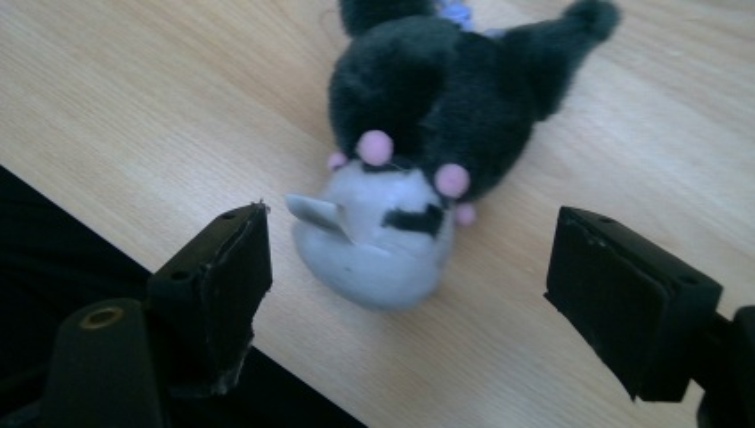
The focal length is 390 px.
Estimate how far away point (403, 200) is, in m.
0.117
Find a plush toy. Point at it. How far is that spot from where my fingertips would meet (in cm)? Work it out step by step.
Where the fingertips would meet: pixel (407, 236), depth ~ 11.2 cm
Plush toy: pixel (444, 91), depth ~ 11.6 cm
Forward = object depth - fingertip depth = 11.6 - 11.2 = 0.4 cm
Right of the fingertips ~ 1.1 cm
Down from the fingertips ~ -4.3 cm
Distance = sqrt(forward**2 + right**2 + down**2) = sqrt(0.4**2 + 1.1**2 + (-4.3)**2) = 4.5 cm
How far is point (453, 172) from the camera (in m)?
0.118
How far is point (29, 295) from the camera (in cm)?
19.4
